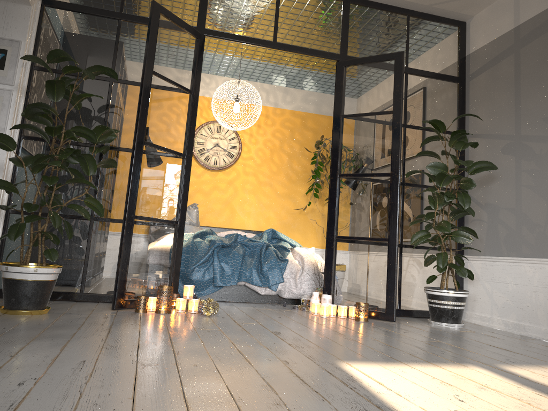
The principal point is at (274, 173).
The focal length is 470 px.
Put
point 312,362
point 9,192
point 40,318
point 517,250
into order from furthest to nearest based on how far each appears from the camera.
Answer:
point 517,250, point 9,192, point 40,318, point 312,362

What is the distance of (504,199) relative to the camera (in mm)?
4093

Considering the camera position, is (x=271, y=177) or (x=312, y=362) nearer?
(x=312, y=362)

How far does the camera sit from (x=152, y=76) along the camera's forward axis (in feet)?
11.9

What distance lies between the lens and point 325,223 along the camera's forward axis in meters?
7.04

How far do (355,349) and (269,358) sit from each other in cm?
61

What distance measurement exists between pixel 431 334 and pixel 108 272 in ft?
8.08

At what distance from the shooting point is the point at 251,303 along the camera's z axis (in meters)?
4.46

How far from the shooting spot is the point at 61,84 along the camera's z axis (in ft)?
10.5

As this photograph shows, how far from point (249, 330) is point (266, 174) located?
410 cm

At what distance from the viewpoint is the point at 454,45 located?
191 inches

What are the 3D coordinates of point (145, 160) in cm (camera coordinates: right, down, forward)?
(-96, -10, 354)

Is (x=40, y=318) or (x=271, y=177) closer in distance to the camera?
(x=40, y=318)

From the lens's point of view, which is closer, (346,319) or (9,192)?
(9,192)

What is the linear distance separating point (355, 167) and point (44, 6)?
2926 mm

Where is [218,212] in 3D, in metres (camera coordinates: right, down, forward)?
(-0.79, 0.55, 6.65)

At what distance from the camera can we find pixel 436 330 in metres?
3.54

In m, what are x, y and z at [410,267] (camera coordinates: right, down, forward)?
(1.26, 0.88, 4.38)

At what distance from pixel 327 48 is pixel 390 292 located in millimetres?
2281

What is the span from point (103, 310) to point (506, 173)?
3.44 m

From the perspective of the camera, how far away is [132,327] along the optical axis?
8.83ft

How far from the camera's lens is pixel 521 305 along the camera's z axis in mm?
3778

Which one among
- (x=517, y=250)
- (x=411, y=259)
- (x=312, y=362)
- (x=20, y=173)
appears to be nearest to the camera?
(x=312, y=362)
